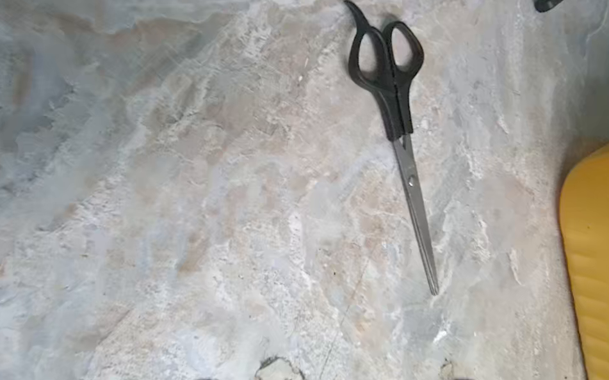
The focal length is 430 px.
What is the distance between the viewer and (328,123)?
22.4 centimetres

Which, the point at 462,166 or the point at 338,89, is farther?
the point at 462,166

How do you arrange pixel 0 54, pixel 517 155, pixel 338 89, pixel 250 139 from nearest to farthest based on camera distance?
pixel 0 54 < pixel 250 139 < pixel 338 89 < pixel 517 155

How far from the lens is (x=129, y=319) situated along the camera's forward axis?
0.601 ft

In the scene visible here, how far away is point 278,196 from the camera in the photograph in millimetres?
212

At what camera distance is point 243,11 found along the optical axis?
20.1 centimetres

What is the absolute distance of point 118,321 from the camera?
0.595 feet

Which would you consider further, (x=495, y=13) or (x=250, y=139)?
(x=495, y=13)

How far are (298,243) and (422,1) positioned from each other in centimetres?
15.6

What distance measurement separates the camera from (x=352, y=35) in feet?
0.754

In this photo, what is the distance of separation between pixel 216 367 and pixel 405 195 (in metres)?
0.130

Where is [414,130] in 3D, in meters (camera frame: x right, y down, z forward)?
(0.066, -0.034, 0.252)

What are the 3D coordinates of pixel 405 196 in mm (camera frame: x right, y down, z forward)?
(60, 3, 250)

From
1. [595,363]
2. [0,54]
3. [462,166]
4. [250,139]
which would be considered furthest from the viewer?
[595,363]

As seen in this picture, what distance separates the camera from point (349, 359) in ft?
0.767

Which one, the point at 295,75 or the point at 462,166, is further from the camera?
the point at 462,166

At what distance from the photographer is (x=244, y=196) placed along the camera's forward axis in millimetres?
204

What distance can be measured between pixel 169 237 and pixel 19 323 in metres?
0.057

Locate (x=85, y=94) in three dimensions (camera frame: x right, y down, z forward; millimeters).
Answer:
(-85, -36, 173)

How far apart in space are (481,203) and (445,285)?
5.7 cm

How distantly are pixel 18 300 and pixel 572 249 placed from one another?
0.337m

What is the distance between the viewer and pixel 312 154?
8.68 inches
